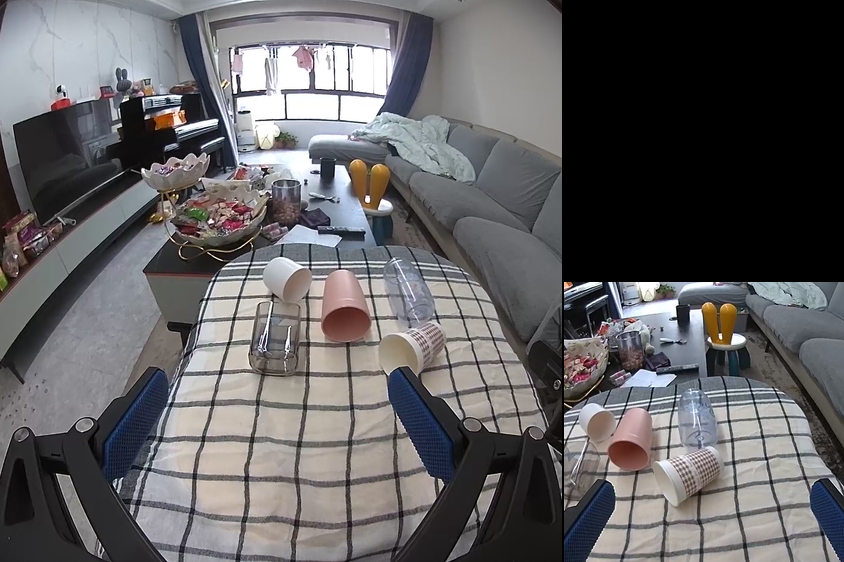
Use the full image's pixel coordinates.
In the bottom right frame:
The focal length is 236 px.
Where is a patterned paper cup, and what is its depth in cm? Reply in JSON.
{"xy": [688, 476], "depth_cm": 32.4}
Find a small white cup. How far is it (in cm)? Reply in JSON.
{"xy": [597, 421], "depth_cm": 43.6}
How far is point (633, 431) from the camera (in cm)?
38.4
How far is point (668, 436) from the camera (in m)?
0.468
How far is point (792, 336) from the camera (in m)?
1.235
